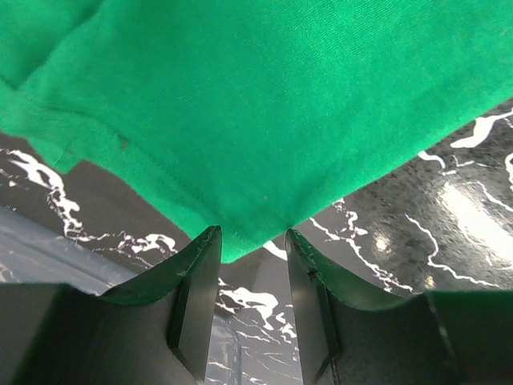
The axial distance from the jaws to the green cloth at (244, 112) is 2.1 centimeters.
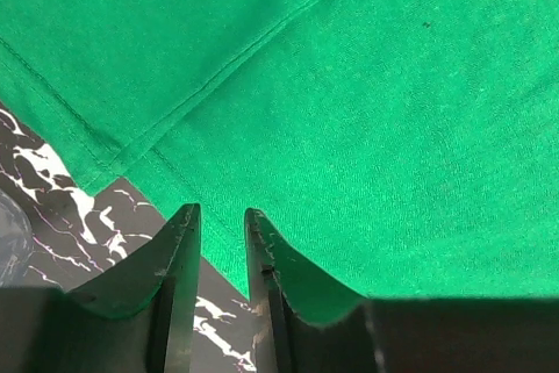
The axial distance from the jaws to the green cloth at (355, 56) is 4.3 centimeters.
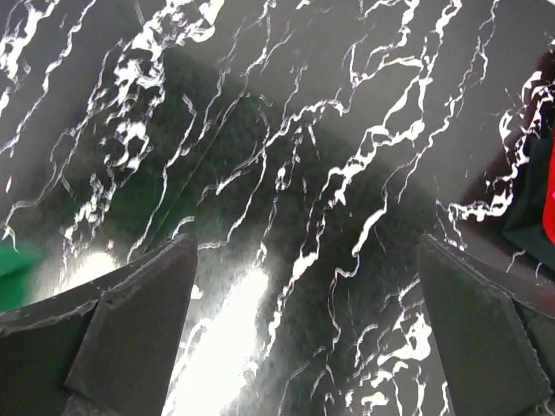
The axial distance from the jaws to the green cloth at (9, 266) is 8.5 centimeters.
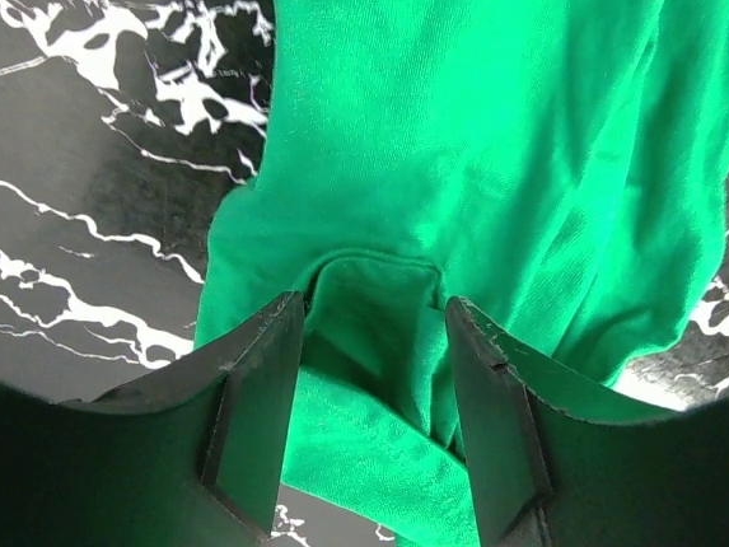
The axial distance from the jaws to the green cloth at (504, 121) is 5.1 centimeters.
